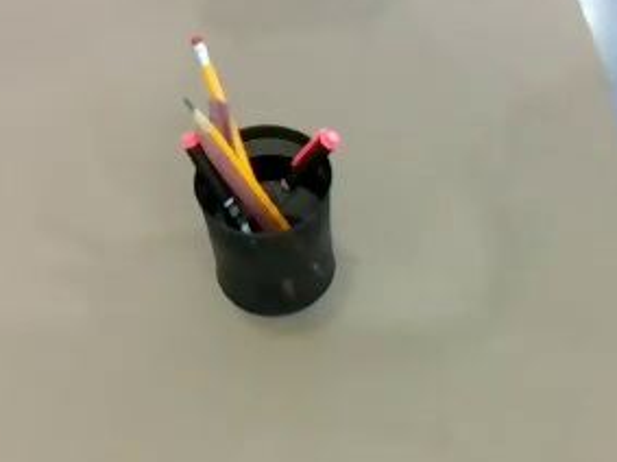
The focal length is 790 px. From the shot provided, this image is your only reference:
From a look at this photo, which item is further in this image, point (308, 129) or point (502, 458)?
point (308, 129)

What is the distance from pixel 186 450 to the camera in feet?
1.555

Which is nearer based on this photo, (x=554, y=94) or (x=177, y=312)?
(x=177, y=312)

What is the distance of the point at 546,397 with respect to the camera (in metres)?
0.483

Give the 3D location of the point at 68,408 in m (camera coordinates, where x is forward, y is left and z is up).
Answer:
(0.493, 0.158, -0.113)

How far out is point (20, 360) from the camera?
514mm

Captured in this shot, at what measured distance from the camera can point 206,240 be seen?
1.848ft

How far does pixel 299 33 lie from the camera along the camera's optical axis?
681 mm

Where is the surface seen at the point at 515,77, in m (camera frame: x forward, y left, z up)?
(0.643, -0.172, 0.132)

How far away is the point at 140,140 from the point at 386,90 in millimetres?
202

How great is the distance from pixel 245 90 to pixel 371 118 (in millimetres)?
107

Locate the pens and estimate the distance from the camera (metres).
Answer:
(223, 155), 0.461 metres

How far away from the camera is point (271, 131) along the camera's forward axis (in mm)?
494

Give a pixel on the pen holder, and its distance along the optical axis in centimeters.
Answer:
(275, 271), 48.4 centimeters

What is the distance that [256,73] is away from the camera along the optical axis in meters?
0.655

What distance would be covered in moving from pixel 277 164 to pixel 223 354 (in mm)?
128

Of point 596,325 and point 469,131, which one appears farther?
point 469,131

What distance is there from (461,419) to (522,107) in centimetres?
27.5

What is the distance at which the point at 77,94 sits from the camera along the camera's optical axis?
653mm
